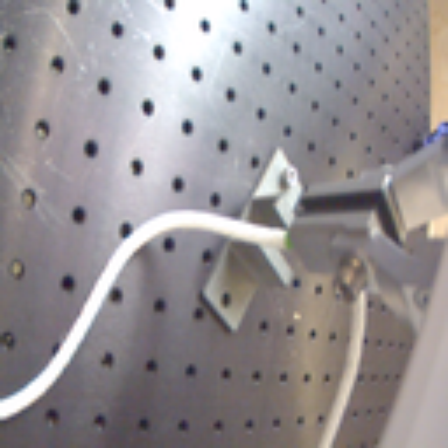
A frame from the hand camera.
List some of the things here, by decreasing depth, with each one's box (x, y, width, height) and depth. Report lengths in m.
1. silver metal bracket: [203, 147, 98, 185], 0.212 m
2. white cable: [0, 210, 287, 210], 0.174 m

